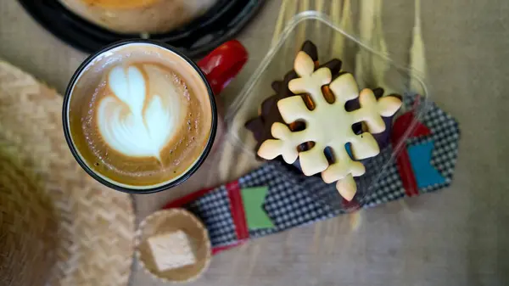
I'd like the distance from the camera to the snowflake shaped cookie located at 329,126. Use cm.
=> 41.0
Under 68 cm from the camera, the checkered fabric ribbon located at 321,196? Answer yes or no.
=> Yes
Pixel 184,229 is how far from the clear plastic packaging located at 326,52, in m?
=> 0.144
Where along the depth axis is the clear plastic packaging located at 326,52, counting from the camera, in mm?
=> 473
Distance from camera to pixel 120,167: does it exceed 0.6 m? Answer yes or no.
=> No
